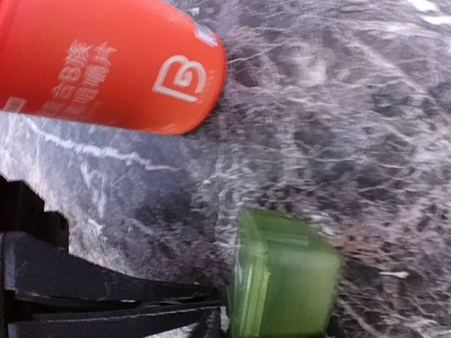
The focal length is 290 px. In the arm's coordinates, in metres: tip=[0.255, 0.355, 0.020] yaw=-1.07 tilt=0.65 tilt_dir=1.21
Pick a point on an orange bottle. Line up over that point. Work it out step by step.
Orange bottle: pixel (96, 51)
Where the gripper would land: (279, 309)
Error right in the picture ≈ -0.026 m
Error up in the picture ≈ 0.082 m
Picture right, in the arm's axes = (cos(yaw), sin(yaw)) = (cos(-1.07), sin(-1.07)) = (0.480, -0.877)
Picture up, in the arm's axes = (-sin(yaw), cos(yaw)) = (0.877, 0.480)
Move = error right × picture right + error up × picture up = -0.026 × (0.480, -0.877) + 0.082 × (0.877, 0.480) = (0.059, 0.062) m
Target = tip + move = (0.255, 0.355) + (0.059, 0.062) = (0.314, 0.417) m
Length of the move = √(0.059² + 0.062²) = 0.086 m
Lined up before the move (within 0.02 m)? 0.086 ≥ 0.02, so no
